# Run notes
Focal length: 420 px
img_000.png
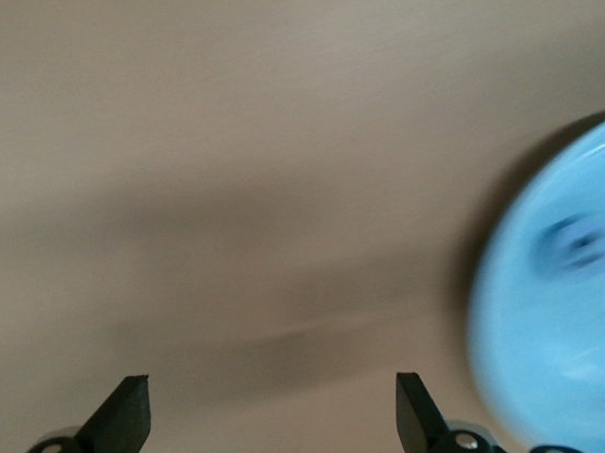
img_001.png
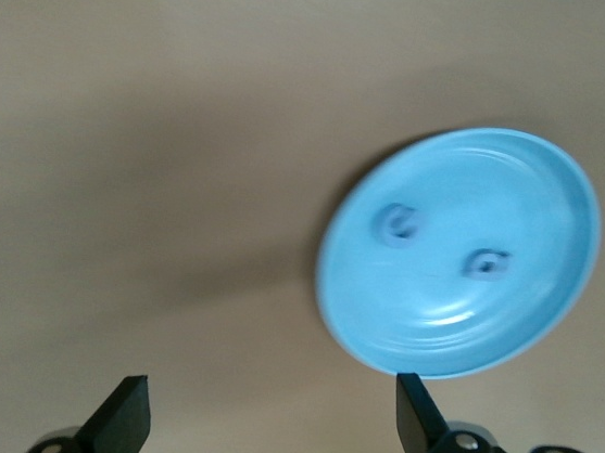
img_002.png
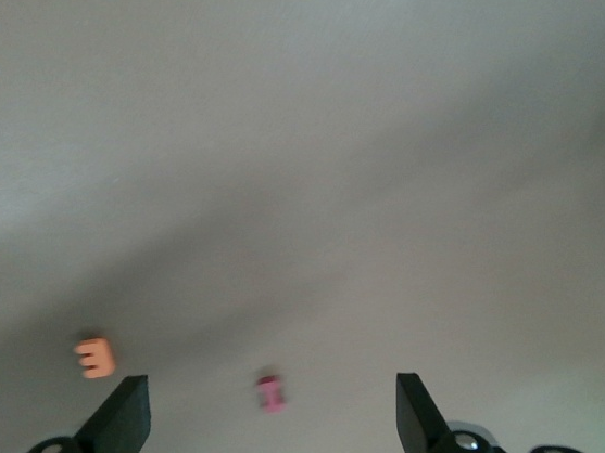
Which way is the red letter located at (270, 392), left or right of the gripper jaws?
left
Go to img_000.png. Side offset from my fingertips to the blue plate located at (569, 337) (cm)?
15.2 cm to the right
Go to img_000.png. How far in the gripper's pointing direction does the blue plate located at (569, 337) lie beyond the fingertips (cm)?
about 5.2 cm
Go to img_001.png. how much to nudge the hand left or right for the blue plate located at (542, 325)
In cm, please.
20.0 cm to the right
